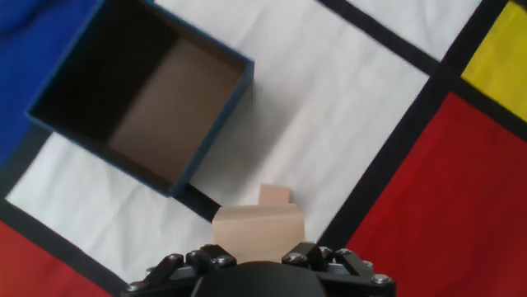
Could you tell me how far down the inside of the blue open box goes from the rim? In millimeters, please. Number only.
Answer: 60
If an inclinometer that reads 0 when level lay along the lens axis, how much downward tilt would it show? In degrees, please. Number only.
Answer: 87
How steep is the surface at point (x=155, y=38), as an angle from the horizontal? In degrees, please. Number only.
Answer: 3
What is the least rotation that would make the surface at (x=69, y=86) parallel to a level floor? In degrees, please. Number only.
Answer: 90
